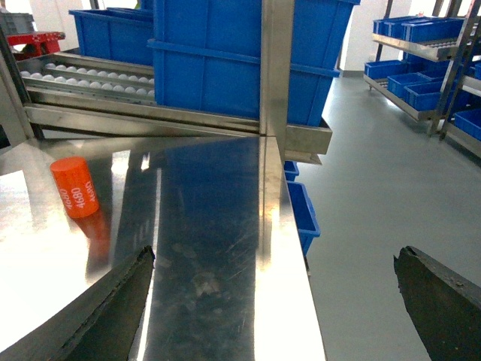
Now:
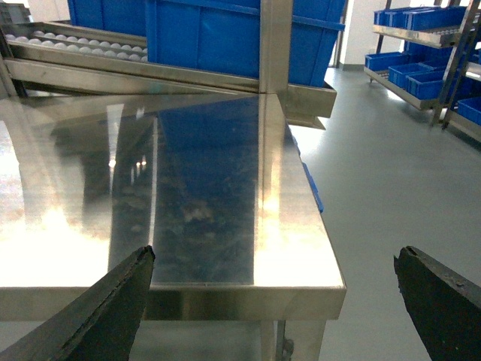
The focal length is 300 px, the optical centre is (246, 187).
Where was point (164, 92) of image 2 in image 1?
[170, 133]
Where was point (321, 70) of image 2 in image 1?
[317, 111]
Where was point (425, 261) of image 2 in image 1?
on the gripper
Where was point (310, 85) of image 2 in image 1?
[308, 124]
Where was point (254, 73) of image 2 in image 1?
[255, 114]
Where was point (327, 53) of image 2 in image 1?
[323, 95]
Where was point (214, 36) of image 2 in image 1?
[217, 81]
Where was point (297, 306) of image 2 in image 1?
out of view
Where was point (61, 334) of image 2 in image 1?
on the gripper
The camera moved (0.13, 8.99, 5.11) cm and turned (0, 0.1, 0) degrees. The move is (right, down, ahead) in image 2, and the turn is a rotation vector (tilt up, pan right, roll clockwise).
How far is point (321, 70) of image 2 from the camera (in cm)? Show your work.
In image 1: (317, 111)
Lens distortion: small
Corrected for the turn = (317, 111) rotated by (0, -0.1, 0) degrees = (316, 111)
Disparity in y = 111 - 70 = 41 px
Pixels from centre = 111 - 187 = -76 px
Depth = (focal length · move down - pixels from centre · move ahead) / disparity = (300 · 8.99 - (-76) · 5.11) / 41 = (2697 - (-388.36)) / 41 = 3085.36 / 41 = 75.3 cm
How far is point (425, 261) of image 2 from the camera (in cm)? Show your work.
In image 1: it moves with the camera, so can't triangulate
Estimated depth ≈ 8.7 cm
